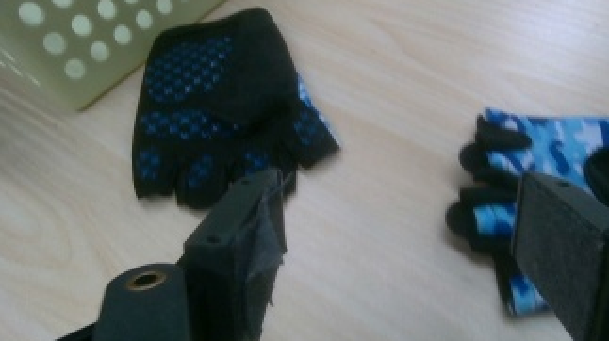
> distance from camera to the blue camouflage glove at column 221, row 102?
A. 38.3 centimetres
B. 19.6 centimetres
B
